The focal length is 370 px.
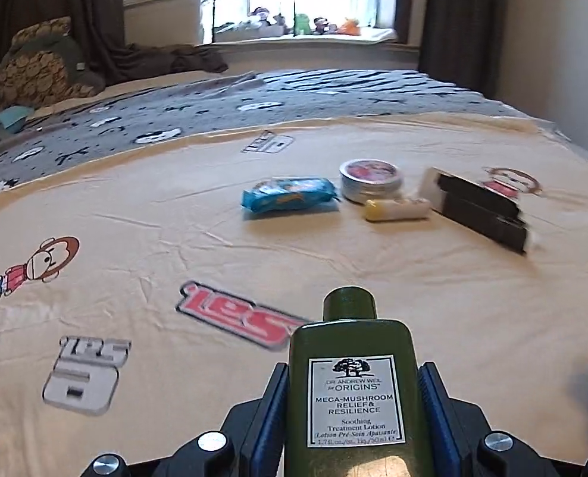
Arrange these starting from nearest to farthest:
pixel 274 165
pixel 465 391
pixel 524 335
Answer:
pixel 465 391, pixel 524 335, pixel 274 165

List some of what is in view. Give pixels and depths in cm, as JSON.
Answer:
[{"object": "cream bedspread", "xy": [149, 231], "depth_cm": 36.7}, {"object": "dark green lotion bottle", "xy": [357, 410], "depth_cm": 9.1}, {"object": "black box", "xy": [482, 210], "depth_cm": 31.6}, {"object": "round tin", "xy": [372, 178], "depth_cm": 37.8}, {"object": "blue snack packet", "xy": [288, 195], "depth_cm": 36.4}, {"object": "yellow tube", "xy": [396, 209], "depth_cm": 34.9}]

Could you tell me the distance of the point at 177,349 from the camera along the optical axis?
0.756 ft

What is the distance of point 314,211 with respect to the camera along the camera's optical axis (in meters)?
0.38

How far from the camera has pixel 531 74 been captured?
1426 millimetres

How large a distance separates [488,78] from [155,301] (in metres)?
1.95

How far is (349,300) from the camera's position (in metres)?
0.13

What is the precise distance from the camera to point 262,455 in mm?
75

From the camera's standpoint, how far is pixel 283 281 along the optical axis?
28.5cm

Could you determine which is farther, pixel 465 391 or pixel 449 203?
pixel 449 203

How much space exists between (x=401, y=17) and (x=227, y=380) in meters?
1.90

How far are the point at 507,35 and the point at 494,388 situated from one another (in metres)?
2.06

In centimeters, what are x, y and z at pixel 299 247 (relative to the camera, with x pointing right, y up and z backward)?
(0.5, -0.7, -32.3)

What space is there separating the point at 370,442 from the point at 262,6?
2.52 meters

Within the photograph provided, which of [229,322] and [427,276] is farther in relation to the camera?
[427,276]

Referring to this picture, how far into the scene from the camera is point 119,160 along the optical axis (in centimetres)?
56.0

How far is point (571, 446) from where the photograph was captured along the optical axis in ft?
0.46

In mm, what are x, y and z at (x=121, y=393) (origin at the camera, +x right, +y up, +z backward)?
(-114, -93, -200)
